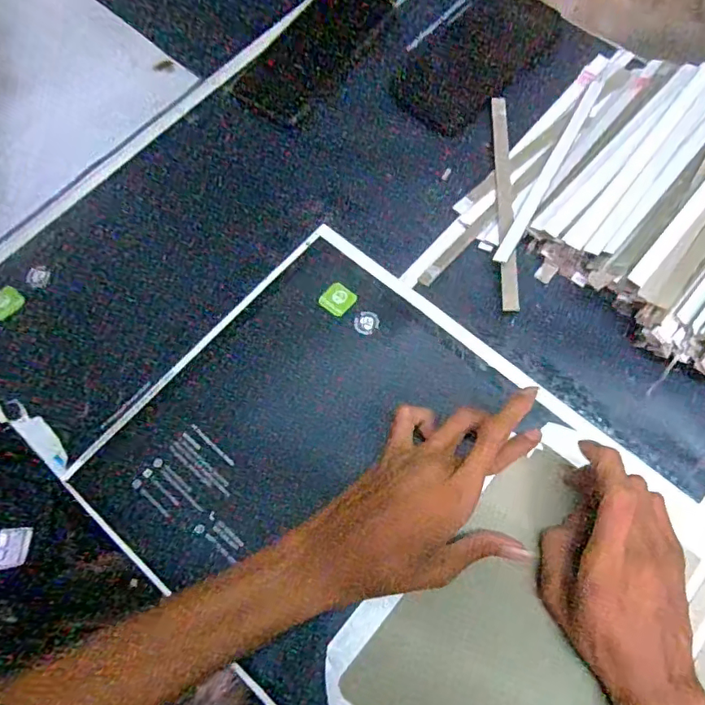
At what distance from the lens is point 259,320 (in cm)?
45.5

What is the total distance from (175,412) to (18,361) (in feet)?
0.463

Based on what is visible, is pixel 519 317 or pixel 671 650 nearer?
pixel 671 650

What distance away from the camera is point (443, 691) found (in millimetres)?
332

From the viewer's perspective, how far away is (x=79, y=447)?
444 mm

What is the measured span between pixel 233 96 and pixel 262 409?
303 millimetres

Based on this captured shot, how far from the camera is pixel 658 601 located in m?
0.269

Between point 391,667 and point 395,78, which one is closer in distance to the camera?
point 391,667

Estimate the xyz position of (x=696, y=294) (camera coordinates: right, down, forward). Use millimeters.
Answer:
(242, -40, 340)

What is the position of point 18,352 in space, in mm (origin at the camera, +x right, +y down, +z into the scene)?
(-259, 4, 486)

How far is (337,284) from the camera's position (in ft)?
1.489

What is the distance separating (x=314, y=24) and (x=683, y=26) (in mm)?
365

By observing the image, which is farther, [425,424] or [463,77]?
[463,77]

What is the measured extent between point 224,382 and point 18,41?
408 millimetres

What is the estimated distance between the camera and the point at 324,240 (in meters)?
0.472

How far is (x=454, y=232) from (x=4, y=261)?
384 millimetres

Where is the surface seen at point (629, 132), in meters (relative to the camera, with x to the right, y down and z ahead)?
(0.232, -0.181, 0.419)

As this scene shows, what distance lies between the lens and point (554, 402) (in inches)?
15.04

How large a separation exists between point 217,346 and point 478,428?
0.229 m

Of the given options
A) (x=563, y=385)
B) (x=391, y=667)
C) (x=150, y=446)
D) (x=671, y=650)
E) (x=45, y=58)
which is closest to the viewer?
(x=671, y=650)

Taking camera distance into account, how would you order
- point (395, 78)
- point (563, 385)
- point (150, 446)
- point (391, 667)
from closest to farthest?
1. point (391, 667)
2. point (563, 385)
3. point (150, 446)
4. point (395, 78)

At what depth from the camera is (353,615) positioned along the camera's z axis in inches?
14.07

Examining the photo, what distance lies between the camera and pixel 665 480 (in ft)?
1.121
